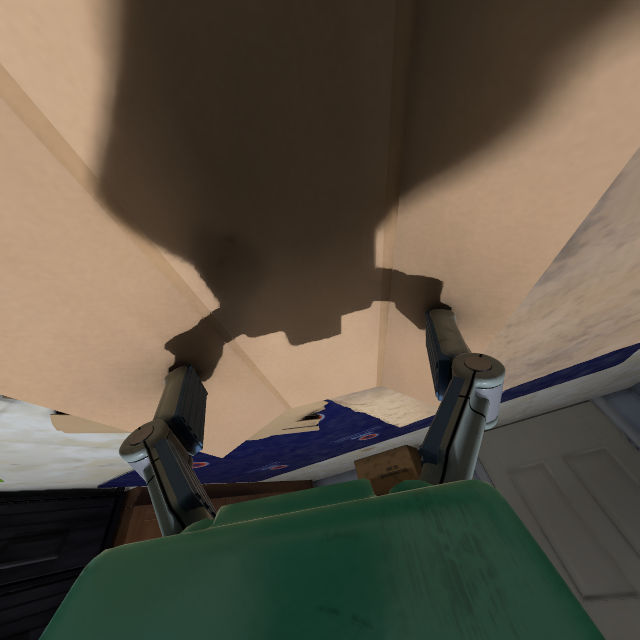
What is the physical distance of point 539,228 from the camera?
0.072 meters

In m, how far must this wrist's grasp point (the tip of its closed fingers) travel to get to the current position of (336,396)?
0.118

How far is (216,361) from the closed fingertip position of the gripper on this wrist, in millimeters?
58

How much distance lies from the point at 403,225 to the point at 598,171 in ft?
0.168

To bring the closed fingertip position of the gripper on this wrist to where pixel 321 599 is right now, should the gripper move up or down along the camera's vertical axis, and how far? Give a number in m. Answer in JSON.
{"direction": "down", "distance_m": 0.016}

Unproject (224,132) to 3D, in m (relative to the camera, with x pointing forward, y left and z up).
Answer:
(0.063, 0.027, 0.053)

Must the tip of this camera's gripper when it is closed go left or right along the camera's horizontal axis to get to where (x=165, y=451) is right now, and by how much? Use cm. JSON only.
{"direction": "left", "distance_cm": 4.5}

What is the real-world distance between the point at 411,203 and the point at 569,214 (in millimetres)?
45

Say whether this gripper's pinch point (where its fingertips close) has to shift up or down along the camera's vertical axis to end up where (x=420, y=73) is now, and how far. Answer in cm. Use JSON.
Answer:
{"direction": "up", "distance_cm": 8.5}

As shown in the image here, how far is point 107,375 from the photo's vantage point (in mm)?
103

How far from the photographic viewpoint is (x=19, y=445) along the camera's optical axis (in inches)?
20.06

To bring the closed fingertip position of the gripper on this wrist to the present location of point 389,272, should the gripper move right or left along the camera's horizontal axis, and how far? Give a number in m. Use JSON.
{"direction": "right", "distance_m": 0.040}

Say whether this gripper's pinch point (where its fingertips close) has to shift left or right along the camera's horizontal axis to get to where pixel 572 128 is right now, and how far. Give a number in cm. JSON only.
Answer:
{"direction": "right", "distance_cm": 6.7}

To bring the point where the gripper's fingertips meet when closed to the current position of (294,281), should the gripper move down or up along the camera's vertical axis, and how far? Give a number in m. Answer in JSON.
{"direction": "up", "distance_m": 0.038}

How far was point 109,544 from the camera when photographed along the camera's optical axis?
85.2 centimetres

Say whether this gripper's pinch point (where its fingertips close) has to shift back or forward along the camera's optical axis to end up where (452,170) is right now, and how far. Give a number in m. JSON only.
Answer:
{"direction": "back", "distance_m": 0.054}

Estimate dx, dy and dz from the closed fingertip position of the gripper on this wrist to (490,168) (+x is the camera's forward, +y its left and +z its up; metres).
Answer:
(-0.058, -0.057, 0.065)

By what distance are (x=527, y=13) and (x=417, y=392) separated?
0.669 ft

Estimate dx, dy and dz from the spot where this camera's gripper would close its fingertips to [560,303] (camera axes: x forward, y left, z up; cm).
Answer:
(4.3, -18.6, 3.2)

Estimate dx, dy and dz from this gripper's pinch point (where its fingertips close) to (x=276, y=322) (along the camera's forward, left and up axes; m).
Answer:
(0.001, 0.019, 0.018)
